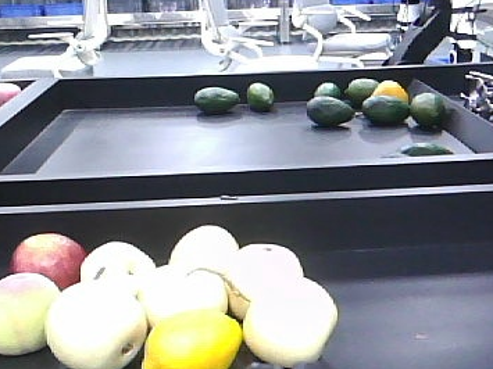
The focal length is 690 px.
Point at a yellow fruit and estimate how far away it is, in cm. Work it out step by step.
Location: (190, 348)
Opposite edges: (145, 348), (238, 348)
Span in the image = 238 − 145 = 93 px
Real span ≈ 8.0 cm
Distance = focal length × real span ÷ span in the image = 690 × 8.0 ÷ 93 = 59.4 cm
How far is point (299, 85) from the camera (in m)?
1.590
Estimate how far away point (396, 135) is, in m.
1.322
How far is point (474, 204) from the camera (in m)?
0.839
